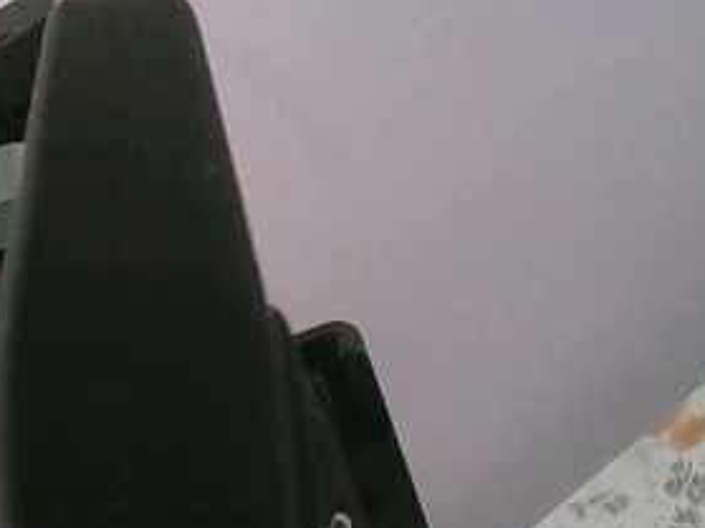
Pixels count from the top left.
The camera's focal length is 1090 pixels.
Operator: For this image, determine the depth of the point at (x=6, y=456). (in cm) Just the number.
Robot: 5.2
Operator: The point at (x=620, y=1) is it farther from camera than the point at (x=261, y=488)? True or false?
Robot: True.
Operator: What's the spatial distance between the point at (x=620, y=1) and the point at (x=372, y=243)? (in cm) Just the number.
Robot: 21.7
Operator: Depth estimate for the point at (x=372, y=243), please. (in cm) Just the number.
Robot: 78.3
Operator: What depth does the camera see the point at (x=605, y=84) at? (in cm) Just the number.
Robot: 77.6
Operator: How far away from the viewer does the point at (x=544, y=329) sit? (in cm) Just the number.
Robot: 82.0
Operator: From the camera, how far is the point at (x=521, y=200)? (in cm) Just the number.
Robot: 79.0
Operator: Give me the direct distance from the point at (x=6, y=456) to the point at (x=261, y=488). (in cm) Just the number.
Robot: 1.3
